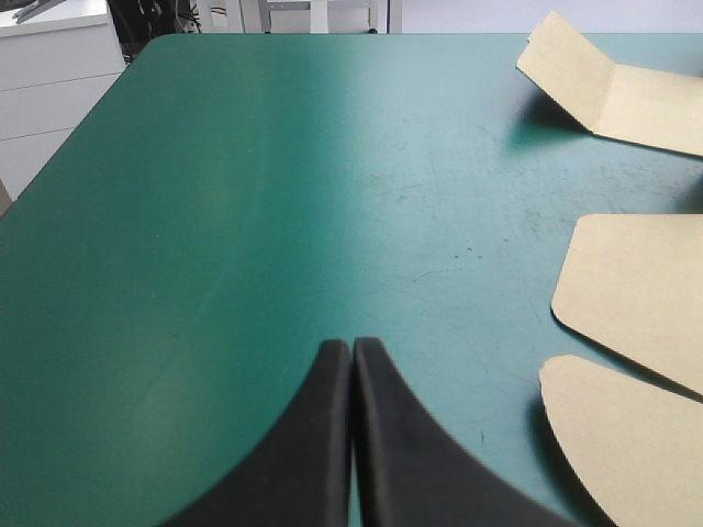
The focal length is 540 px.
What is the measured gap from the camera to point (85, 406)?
12.01 inches

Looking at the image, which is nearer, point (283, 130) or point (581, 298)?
point (581, 298)

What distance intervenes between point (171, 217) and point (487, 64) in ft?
1.36

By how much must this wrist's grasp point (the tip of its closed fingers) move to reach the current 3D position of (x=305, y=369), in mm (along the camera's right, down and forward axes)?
(-26, 47, 199)

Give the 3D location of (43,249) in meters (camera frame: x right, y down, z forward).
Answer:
(-0.225, 0.010, 0.407)

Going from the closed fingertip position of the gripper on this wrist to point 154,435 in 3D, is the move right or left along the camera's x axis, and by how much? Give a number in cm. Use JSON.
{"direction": "left", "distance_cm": 10.4}

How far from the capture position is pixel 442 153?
19.61 inches

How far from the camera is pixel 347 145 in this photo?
0.51 meters

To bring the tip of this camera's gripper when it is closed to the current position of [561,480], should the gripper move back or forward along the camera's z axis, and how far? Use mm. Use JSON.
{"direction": "forward", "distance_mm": 149}

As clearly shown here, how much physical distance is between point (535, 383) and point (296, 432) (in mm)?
263

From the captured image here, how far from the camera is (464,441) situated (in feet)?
0.93

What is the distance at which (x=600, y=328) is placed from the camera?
33.9 centimetres

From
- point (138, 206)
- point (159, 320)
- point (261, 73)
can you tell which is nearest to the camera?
point (159, 320)

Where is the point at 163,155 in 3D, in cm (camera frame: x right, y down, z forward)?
(-17.0, -7.5, 50.5)

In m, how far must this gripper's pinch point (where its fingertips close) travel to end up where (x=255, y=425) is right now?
0.19

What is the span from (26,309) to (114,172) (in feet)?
0.53

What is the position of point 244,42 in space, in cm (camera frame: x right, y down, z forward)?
(-13.4, -25.5, 71.4)

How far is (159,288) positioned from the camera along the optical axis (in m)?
0.37

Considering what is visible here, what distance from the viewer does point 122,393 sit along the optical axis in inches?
12.24

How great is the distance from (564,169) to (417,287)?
7.82 inches

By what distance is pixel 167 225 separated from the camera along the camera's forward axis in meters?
0.42

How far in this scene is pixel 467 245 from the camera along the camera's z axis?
40.0 centimetres

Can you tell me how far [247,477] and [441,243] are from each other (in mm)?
344

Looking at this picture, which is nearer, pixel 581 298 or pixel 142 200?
pixel 581 298

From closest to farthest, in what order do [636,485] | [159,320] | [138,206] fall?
[636,485] → [159,320] → [138,206]

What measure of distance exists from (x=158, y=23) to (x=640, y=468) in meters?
2.05

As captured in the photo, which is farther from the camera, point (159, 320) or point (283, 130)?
point (283, 130)
